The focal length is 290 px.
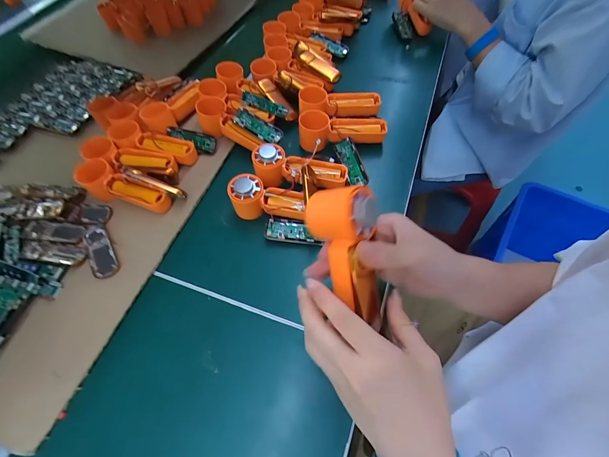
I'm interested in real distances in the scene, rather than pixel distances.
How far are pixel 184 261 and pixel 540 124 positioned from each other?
62.7cm

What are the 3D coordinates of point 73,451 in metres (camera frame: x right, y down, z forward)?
(-0.217, 0.209, 0.274)

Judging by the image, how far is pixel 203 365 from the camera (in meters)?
0.31

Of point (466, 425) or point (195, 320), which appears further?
point (195, 320)

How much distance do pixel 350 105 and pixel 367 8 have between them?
0.35 meters

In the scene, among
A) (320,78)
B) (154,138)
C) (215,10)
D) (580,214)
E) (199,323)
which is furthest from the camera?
(580,214)

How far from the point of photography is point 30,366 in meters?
0.31

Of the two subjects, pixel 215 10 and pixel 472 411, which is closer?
pixel 472 411

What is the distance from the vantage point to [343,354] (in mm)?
203

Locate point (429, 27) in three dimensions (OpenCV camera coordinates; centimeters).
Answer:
(25.0, -40.1, 57.8)

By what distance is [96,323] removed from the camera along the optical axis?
0.33 m

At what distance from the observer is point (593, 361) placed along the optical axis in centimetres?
19.5

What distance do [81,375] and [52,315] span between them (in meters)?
0.08

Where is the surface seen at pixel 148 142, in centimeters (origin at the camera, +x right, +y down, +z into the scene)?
(-23.6, -13.0, 44.0)

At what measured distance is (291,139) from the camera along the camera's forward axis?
457 mm

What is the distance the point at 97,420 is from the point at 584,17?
0.77 meters

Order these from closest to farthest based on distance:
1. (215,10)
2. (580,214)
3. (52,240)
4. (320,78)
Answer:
(52,240), (320,78), (215,10), (580,214)

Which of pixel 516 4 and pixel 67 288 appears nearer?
pixel 67 288

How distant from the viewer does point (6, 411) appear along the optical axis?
287 millimetres

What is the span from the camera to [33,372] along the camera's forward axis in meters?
0.30

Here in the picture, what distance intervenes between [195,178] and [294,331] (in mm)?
262

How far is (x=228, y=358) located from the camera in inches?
12.26

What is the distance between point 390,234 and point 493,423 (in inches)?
6.86
